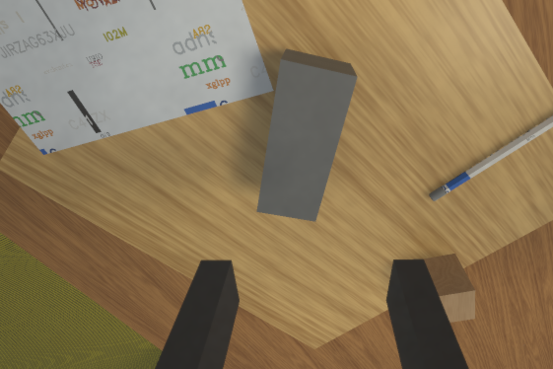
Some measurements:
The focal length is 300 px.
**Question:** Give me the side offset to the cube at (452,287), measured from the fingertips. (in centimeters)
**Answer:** right: 13.4cm

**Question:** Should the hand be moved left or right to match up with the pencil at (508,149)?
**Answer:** right

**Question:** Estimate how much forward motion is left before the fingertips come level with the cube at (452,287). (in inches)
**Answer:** 4.3in

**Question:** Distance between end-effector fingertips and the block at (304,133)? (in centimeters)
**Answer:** 10.8cm

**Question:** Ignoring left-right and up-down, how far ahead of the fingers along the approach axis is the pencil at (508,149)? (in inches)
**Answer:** 5.5in

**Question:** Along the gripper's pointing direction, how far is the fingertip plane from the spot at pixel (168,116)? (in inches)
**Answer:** 5.8in

